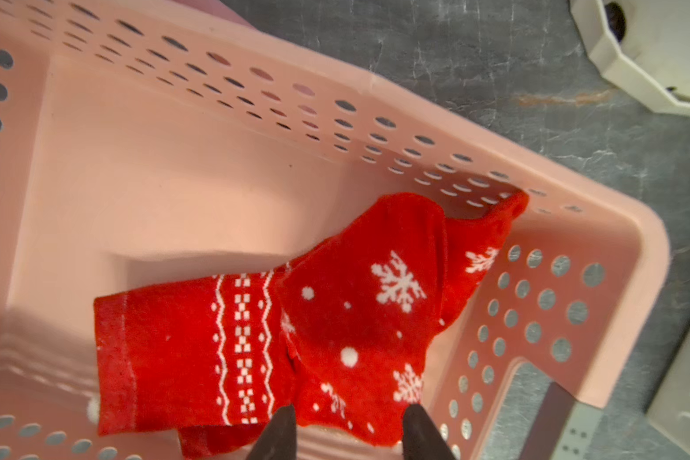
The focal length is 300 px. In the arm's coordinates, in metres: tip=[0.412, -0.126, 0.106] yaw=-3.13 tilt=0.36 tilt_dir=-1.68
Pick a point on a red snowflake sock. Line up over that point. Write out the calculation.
Red snowflake sock: at (329, 323)
Spot straight below the gripper: (340, 373)
Error right in the image ≈ -0.005 m
Error up in the image ≈ 0.019 m
Image right, in the arm's axes = (cos(yaw), sin(yaw)) = (cos(-3.13), sin(-3.13)) = (-1.000, -0.012)
Image up, in the arm's axes = (-sin(yaw), cos(yaw)) = (0.012, -1.000)
Move = error right × image right + error up × image up = -0.005 × (-1.000, -0.012) + 0.019 × (0.012, -1.000) = (0.005, -0.019) m
Target = tip + move = (0.412, -0.126) + (0.005, -0.019) = (0.417, -0.145) m
Distance to move = √(0.005² + (-0.019)²) = 0.01965 m
Lined up to begin with (within 0.02 m)? 0.01965 < 0.02, so yes
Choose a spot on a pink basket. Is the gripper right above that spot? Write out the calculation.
Pink basket: at (631, 287)
Spot straight below the gripper: (340, 373)
Error right in the image ≈ 0.097 m
Error up in the image ≈ 0.039 m
Image right, in the arm's axes = (cos(yaw), sin(yaw)) = (cos(-3.13), sin(-3.13)) = (-1.000, -0.012)
Image up, in the arm's axes = (-sin(yaw), cos(yaw)) = (0.012, -1.000)
Move = error right × image right + error up × image up = 0.097 × (-1.000, -0.012) + 0.039 × (0.012, -1.000) = (-0.097, -0.040) m
Target = tip + move = (0.412, -0.126) + (-0.097, -0.040) = (0.315, -0.166) m
Distance to move = √((-0.097)² + (-0.040)²) = 0.105 m
Lined up (within 0.02 m)? 0.105 ≥ 0.02, so no
